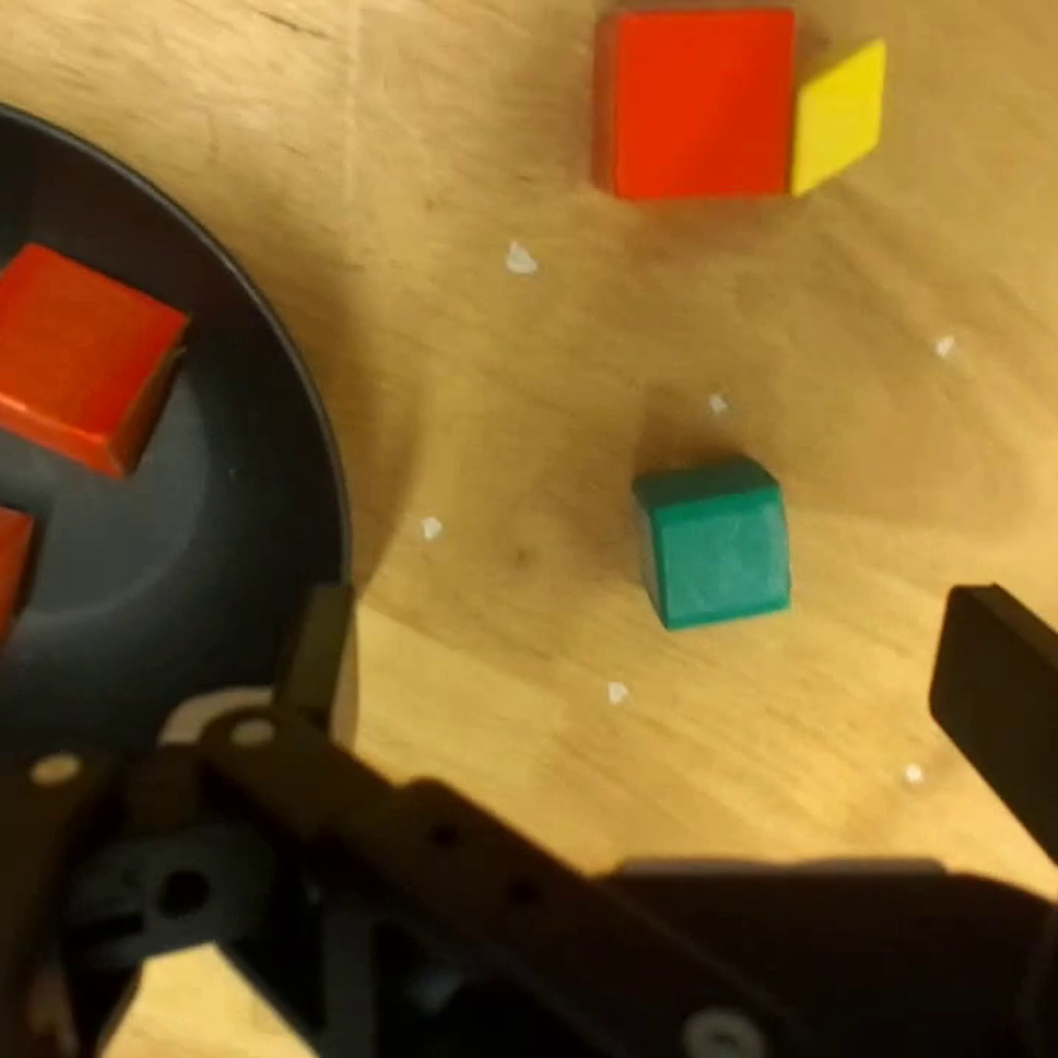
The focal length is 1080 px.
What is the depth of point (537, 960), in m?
0.07
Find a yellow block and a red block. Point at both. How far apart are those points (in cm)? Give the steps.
Yellow block: pixel (842, 97), depth ≈ 22.6 cm
Red block: pixel (691, 63), depth ≈ 22.2 cm
Difference in the image plane ≈ 3.3 cm
Depth difference = 22.6 − 22.2 = 0.4 cm
Distance = √(difference in the image plane² + depth difference²) = √(3.3² + 0.4²) = 3.3 cm
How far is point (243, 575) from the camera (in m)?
0.27
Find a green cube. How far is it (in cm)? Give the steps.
Pixel: (711, 512)
Edges: (701, 467), (726, 621)
Apparent size = √((726 − 701)² + (621 − 467)²) = 156 px
True size ≈ 3.9 cm
Depth = focal length × true size ÷ apparent size = 1080 × 3.9 ÷ 156 = 27.0 cm
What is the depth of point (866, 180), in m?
0.26
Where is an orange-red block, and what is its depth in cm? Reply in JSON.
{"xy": [58, 354], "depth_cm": 23.4}
